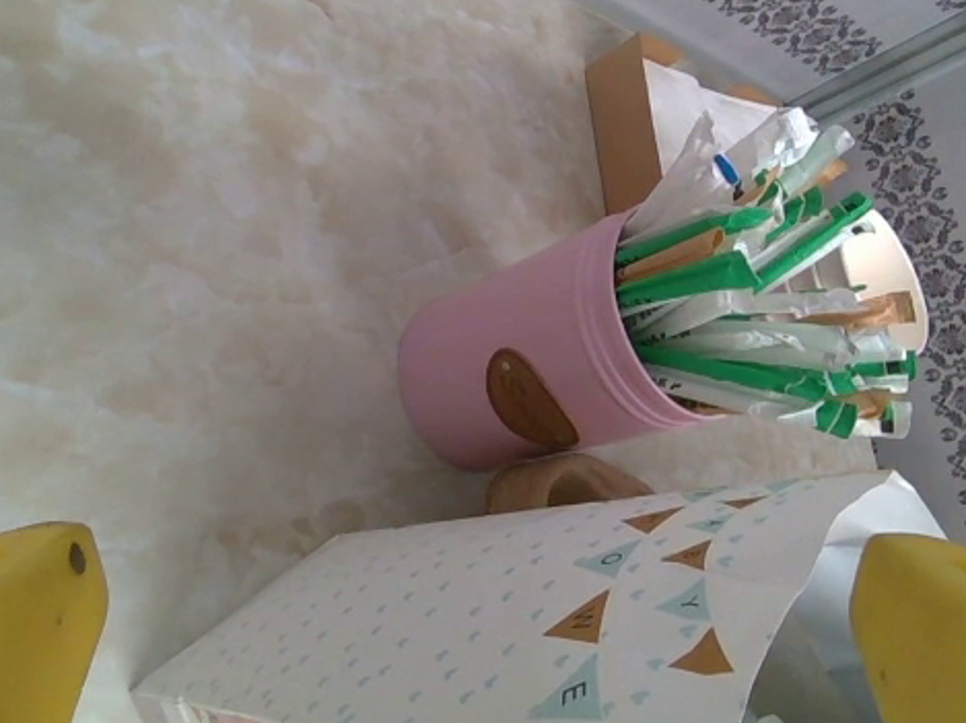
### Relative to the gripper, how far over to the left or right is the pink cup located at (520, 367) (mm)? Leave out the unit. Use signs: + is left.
-19

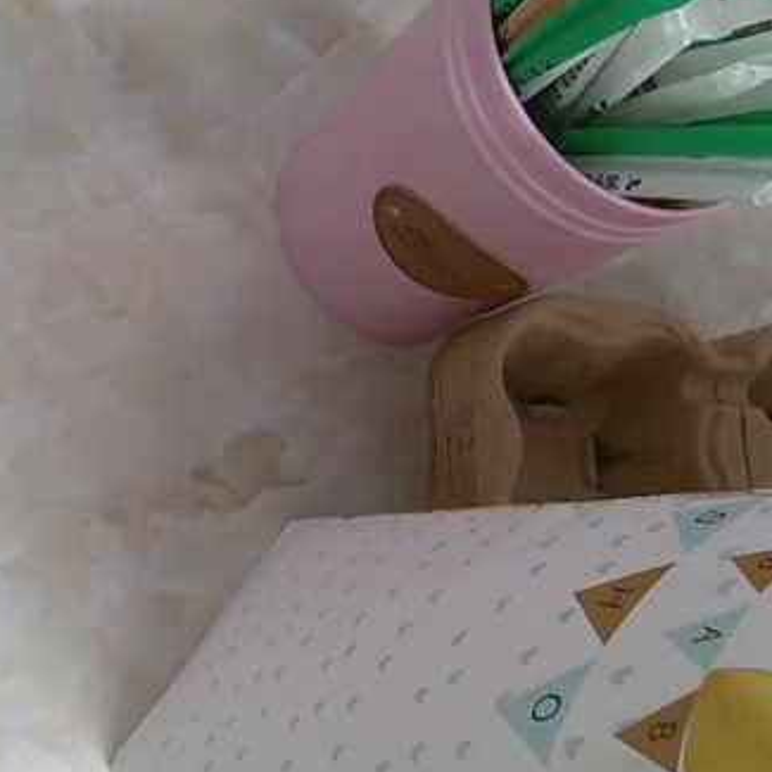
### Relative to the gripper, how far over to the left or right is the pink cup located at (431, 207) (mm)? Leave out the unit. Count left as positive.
-49

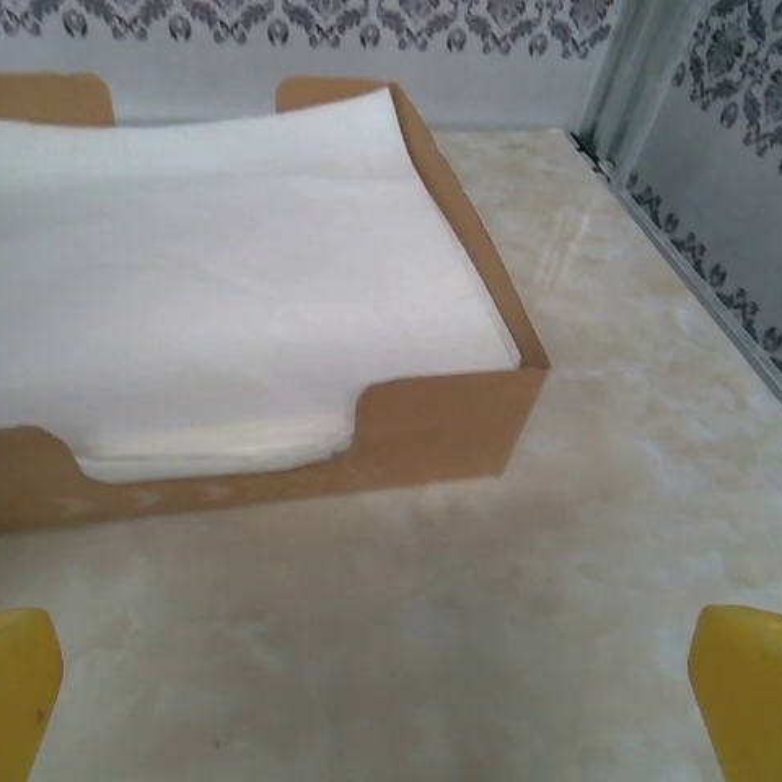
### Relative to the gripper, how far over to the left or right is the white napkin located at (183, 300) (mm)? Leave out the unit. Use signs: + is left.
66

